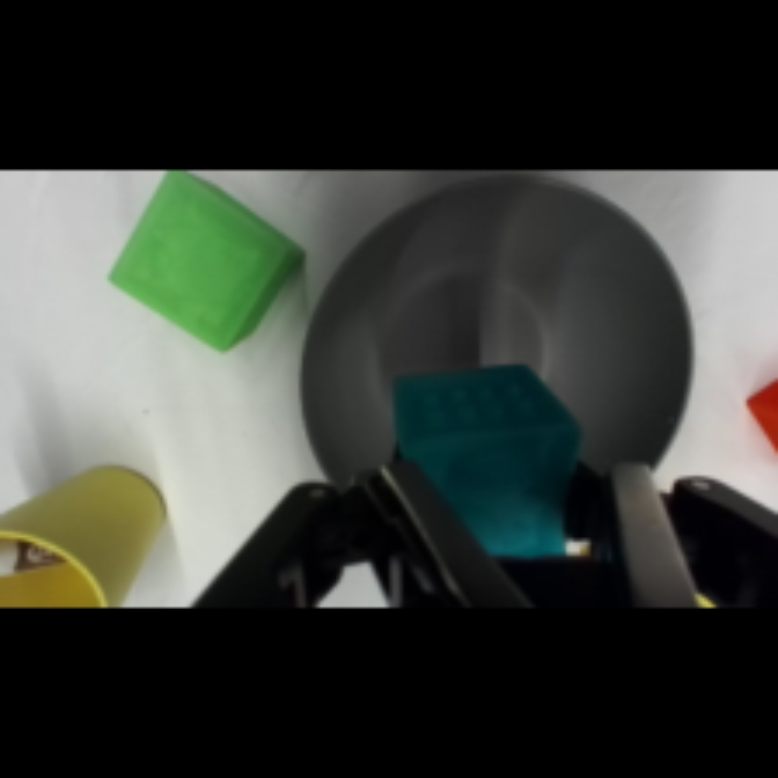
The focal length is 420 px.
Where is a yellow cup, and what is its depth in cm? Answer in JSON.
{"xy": [102, 526], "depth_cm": 20.5}
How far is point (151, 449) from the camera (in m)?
0.252
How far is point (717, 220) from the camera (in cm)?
23.3
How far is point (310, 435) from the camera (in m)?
0.190
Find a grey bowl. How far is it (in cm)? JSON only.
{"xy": [547, 276], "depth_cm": 22.7}
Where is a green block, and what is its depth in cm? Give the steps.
Position in the image: (199, 258)
Edge pixels: (171, 316), (242, 205)
Size in the image = √((242 − 171)² + (316 − 205)²) = 132 px
True size ≈ 5.5 cm
Depth = focal length × true size / size in the image = 420 × 5.5 / 132 = 17.5 cm
